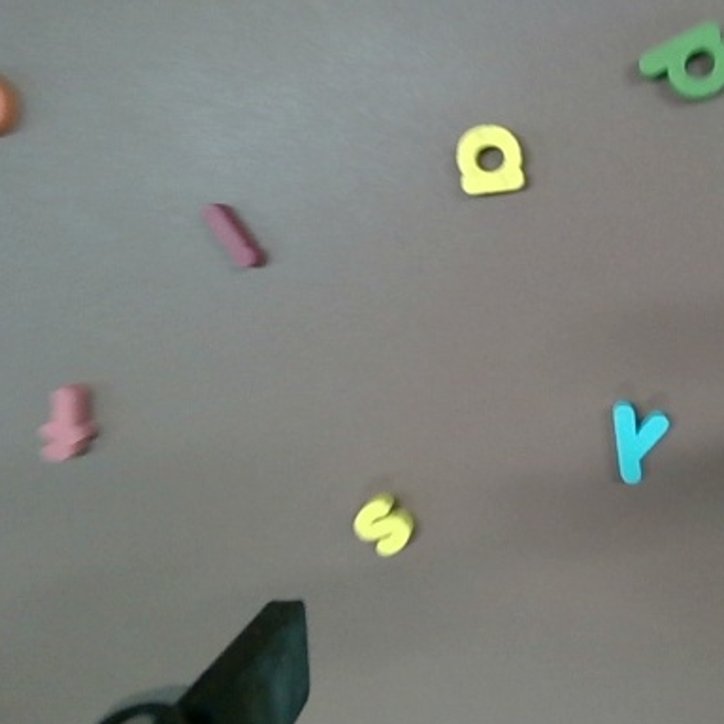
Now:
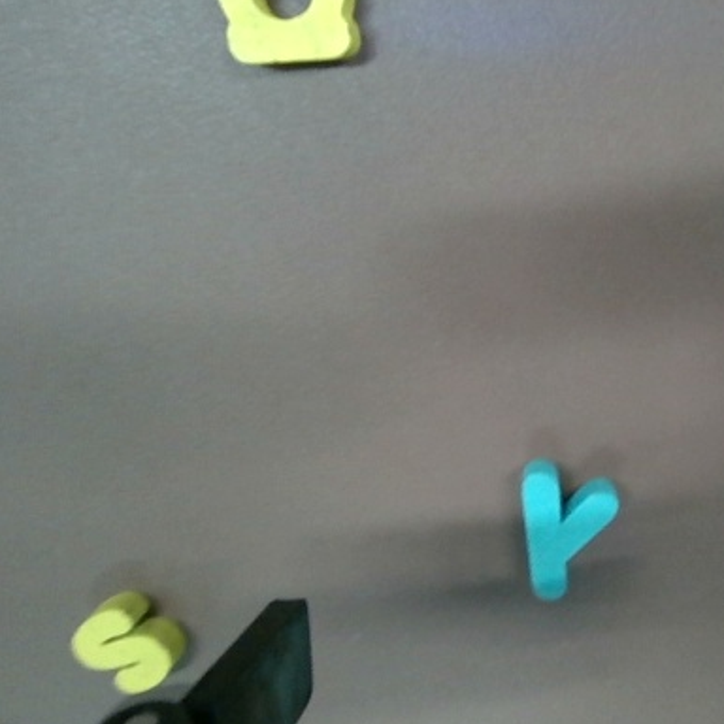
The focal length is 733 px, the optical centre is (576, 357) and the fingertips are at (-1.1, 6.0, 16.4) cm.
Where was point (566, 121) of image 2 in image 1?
[630, 215]
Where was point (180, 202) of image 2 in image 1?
[428, 265]
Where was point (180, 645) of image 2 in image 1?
[411, 525]
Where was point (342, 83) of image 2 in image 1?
[514, 201]
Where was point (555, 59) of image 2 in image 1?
[624, 183]
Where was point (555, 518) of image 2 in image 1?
[632, 433]
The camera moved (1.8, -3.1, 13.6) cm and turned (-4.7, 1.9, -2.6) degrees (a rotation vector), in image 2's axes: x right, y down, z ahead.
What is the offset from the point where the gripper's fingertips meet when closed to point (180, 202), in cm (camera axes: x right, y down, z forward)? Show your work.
In image 1: (428, 265)
Lens distortion: small
Without the rotation = (428, 265) rotated by (4.7, -1.9, 2.6) degrees = (406, 195)
Parallax in x = 406 - 180 = 226 px
Pixels from centre = 406 - 576 = -170 px
Depth = (focal length * move right - pixels from centre * move ahead) / parallax = (733 * 1.8 - (-170) * 13.6) / 226 = (1319.4 - (-2312)) / 226 = 3631.4 / 226 = 16.1 cm
Right of the camera = (x - centre x) * depth / focal length = (180 - 576) * 16.1 / 733 = -8.7 cm
Down from the camera = (y - centre y) * depth / focal length = (202 - 357) * 16.1 / 733 = -3.4 cm
Offset = (right, down, depth) - fingertips = (-8.7, -3.4, 16.1) - (-1.1, 6.0, 16.4) = (-7.6, -9.4, -0.3) cm
Would closing now pinch that exact spot? no
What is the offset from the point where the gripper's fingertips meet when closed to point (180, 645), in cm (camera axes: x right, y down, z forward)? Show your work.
In image 1: (411, 525)
Lens distortion: small
Without the rotation = (411, 525) rotated by (4.7, -1.9, 2.6) degrees = (382, 456)
Parallax in x = 382 - 180 = 202 px
Pixels from centre = 382 - 576 = -194 px
Depth = (focal length * move right - pixels from centre * move ahead) / parallax = (733 * 1.8 - (-194) * 13.6) / 202 = (1319.4 - (-2638.4)) / 202 = 3957.8 / 202 = 19.6 cm
Right of the camera = (x - centre x) * depth / focal length = (180 - 576) * 19.6 / 733 = -10.6 cm
Down from the camera = (y - centre y) * depth / focal length = (645 - 357) * 19.6 / 733 = 7.7 cm
Offset = (right, down, depth) - fingertips = (-10.6, 7.7, 19.6) - (-1.1, 6.0, 16.4) = (-9.5, 1.7, 3.2) cm
Would closing now pinch that exact spot? no
